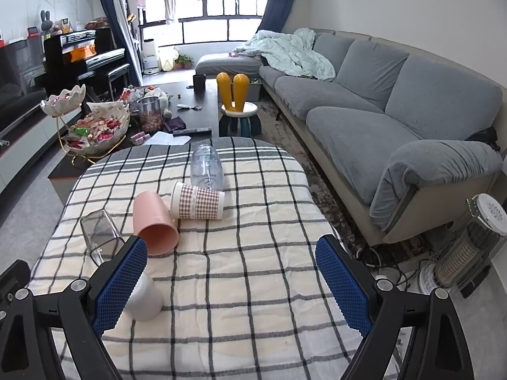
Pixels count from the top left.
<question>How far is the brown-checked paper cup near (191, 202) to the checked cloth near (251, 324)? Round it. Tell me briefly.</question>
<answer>Somewhere around 22 cm.</answer>
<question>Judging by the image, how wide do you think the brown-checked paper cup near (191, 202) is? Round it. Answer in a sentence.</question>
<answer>That'd be about 6 cm.</answer>
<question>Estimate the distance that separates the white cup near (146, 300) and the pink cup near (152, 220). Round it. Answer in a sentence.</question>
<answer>My estimate is 12 cm.</answer>
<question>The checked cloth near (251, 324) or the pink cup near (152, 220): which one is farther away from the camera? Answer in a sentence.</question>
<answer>I'd go with the pink cup.</answer>
